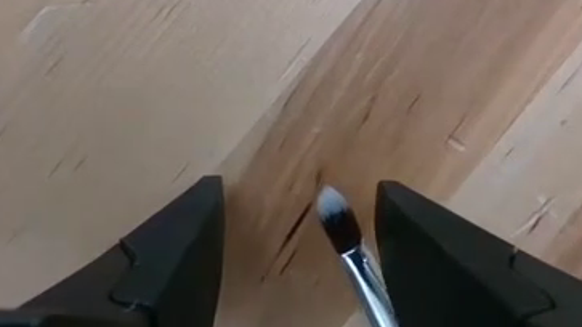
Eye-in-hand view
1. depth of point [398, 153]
91 mm
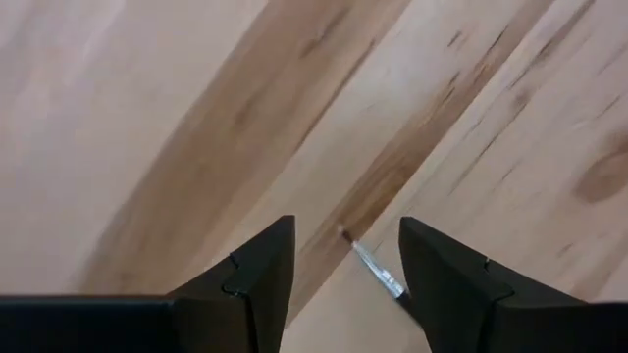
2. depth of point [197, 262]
137 mm
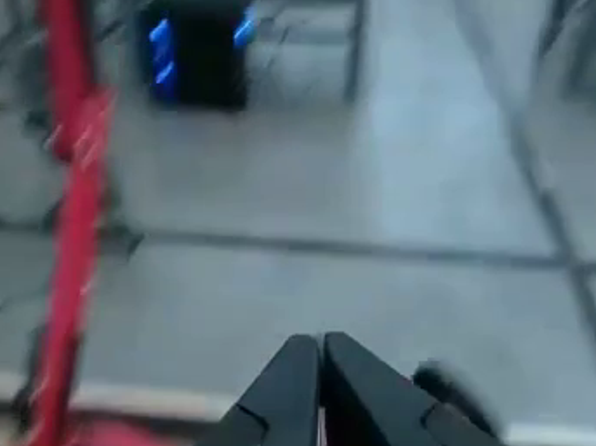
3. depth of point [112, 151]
2479 mm
